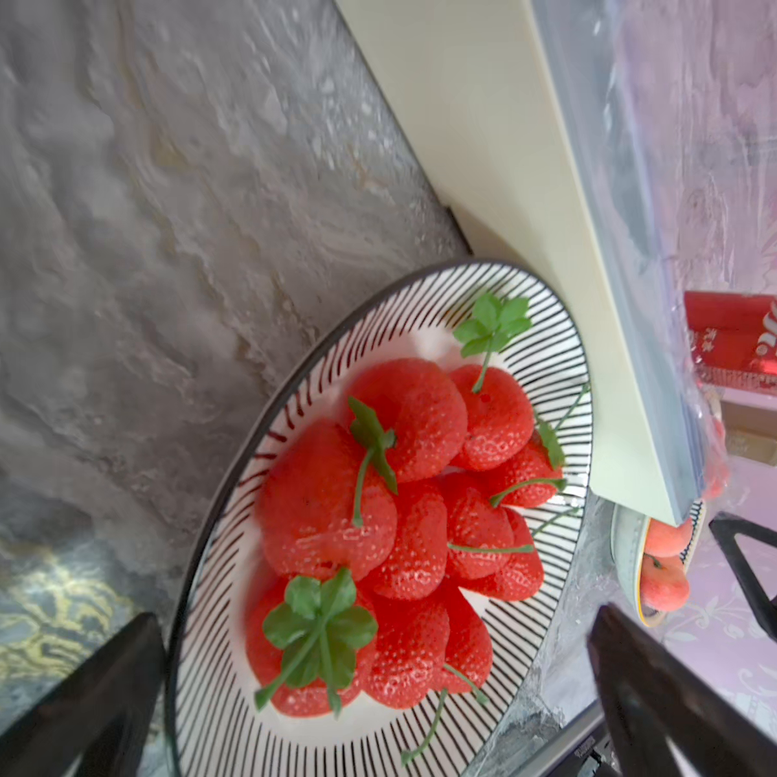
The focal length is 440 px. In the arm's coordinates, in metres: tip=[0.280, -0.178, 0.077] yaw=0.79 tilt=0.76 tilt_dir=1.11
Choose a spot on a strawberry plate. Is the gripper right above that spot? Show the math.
Strawberry plate: pixel (226, 737)
Where the gripper would land: (312, 568)
Offset right in the picture ≈ -0.021 m
Offset up in the picture ≈ -0.052 m
Picture right, in the arm's axes = (cos(yaw), sin(yaw)) = (cos(0.79), sin(0.79)) = (0.704, 0.710)
Picture up, in the arm's axes = (-sin(yaw), cos(yaw)) = (-0.710, 0.704)
Move = offset right × picture right + offset up × picture up = -0.021 × (0.704, 0.710) + (-0.052) × (-0.710, 0.704) = (0.022, -0.052) m
New position = tip + move = (0.280, -0.178) + (0.022, -0.052) = (0.302, -0.230) m
Length of the move = √(0.022² + (-0.052)²) = 0.056 m
Lined up (within 0.02 m)? 0.056 ≥ 0.02, so no
